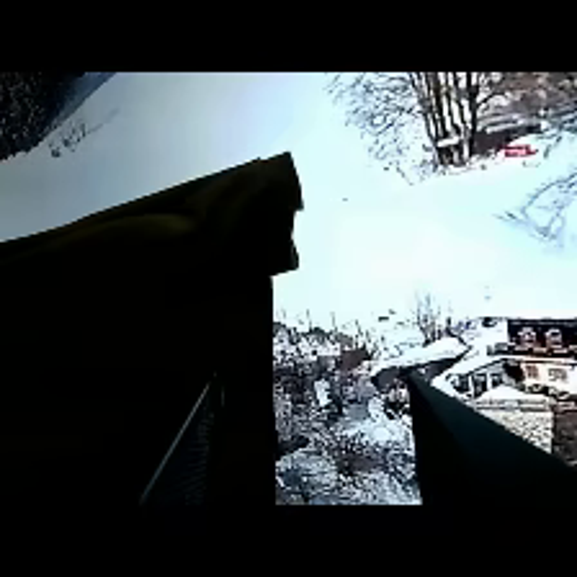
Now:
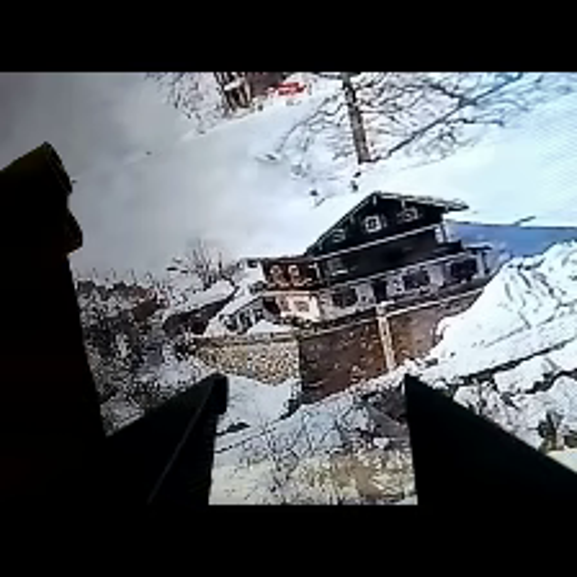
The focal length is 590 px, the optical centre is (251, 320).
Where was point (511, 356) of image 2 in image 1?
out of view
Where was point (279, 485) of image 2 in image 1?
out of view
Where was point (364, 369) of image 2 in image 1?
out of view
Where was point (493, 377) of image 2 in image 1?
out of view
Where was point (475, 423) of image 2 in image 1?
on the gripper
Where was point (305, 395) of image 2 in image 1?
hidden
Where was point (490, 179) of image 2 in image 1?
out of view
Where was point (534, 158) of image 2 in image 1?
out of view
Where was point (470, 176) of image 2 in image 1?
out of view
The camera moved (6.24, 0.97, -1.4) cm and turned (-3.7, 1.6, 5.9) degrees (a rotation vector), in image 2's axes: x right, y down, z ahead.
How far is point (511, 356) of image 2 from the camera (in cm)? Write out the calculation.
Same point in image 1: out of view, so can't triangulate
Estimated depth ≈ 19.0 cm
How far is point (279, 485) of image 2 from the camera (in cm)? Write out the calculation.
Same point in image 1: out of view, so can't triangulate
Estimated depth ≈ 21.7 cm
